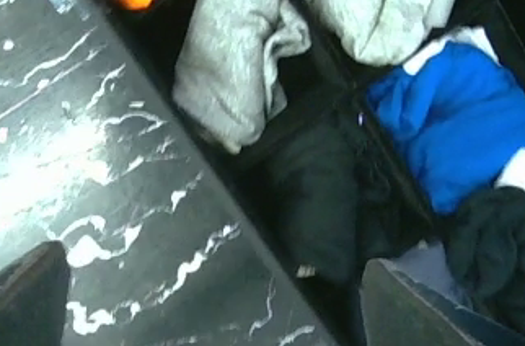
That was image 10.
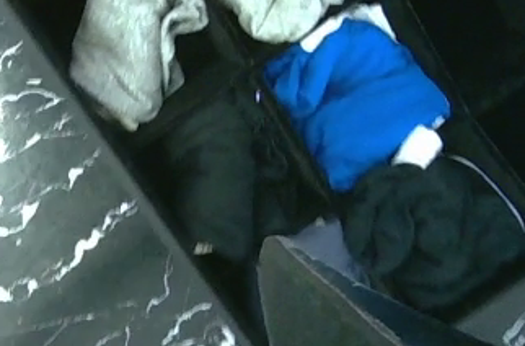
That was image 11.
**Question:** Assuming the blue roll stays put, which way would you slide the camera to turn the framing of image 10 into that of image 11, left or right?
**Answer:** right

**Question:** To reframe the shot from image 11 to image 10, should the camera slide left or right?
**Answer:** left

